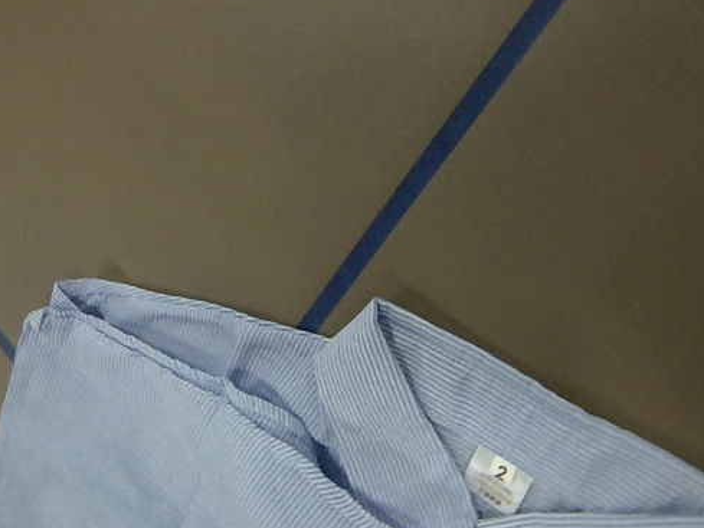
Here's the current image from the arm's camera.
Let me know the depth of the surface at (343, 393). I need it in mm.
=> It's about 316 mm away.
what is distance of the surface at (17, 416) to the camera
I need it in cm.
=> It's 43.8 cm away.
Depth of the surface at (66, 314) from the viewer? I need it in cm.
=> About 40.2 cm.
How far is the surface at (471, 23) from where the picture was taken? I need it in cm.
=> I'd estimate 26.9 cm.
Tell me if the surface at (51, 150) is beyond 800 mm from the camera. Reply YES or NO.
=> NO
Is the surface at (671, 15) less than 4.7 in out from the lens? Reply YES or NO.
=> NO
